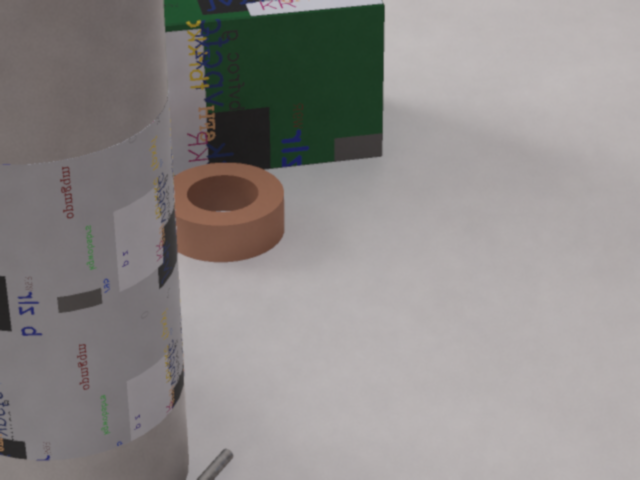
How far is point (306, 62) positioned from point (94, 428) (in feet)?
0.898

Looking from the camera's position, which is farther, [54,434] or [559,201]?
[559,201]

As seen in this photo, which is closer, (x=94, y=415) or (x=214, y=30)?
(x=94, y=415)

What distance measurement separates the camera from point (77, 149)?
0.539m

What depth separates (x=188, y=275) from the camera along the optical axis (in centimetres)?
76.6

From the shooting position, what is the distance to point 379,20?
32.00 inches

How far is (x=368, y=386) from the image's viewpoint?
2.290 ft

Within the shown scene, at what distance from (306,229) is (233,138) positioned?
0.064 metres

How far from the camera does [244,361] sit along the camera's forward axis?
0.713m

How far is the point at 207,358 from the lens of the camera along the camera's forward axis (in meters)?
0.714

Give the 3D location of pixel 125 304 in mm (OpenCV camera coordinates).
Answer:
(-63, 21, 577)

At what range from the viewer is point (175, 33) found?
0.795 m

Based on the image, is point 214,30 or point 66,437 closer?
point 66,437

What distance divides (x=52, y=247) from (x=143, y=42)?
70 mm

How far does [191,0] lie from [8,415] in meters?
0.284

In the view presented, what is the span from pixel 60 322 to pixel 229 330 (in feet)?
0.554

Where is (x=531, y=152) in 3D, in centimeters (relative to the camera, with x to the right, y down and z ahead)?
(10.2, -4.2, 85.6)

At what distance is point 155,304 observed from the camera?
0.590m

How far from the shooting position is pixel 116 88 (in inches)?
21.16

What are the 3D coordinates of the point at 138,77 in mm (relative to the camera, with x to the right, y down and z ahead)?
(-56, -50, 544)

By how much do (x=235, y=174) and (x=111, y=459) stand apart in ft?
0.738
